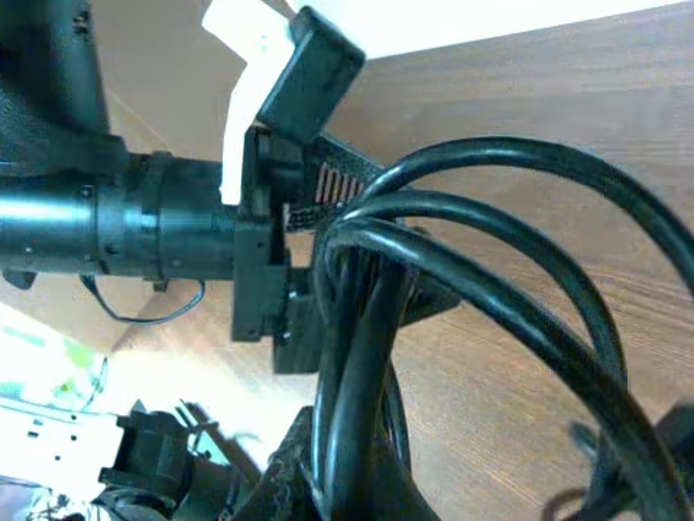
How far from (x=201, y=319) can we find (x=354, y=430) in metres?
0.786

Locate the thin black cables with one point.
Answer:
[495,275]

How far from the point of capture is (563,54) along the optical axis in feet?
2.102

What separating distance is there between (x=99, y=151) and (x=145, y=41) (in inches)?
32.43

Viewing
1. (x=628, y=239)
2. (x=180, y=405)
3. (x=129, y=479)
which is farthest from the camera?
(x=180, y=405)

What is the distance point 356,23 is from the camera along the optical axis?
0.951 meters

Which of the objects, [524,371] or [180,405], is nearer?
[524,371]

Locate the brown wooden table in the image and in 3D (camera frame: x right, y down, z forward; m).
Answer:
(670, 100), at (0.341, -0.169, 0.492)

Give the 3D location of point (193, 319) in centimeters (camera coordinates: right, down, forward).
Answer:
(-27.2, 10.4, 82.8)

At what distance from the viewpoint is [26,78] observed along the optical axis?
144 mm

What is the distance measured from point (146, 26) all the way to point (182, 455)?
77.0 centimetres

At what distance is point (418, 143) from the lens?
0.721 m

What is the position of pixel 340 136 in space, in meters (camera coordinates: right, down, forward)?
(-0.012, -0.236, 0.896)

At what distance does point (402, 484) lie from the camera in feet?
0.208

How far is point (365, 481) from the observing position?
64 mm

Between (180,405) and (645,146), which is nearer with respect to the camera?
(645,146)

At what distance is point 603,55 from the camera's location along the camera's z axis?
0.591 meters

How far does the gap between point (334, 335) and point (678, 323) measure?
388mm

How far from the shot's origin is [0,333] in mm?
2268
